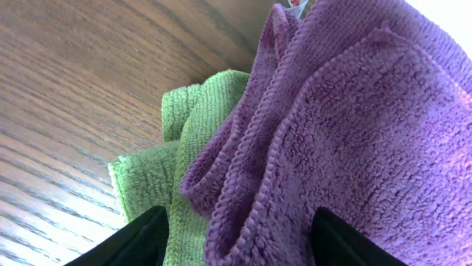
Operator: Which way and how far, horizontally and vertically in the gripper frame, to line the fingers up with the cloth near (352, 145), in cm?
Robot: right: 4.8, up: 2.5
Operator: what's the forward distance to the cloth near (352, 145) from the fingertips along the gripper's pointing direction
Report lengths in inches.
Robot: 0.6
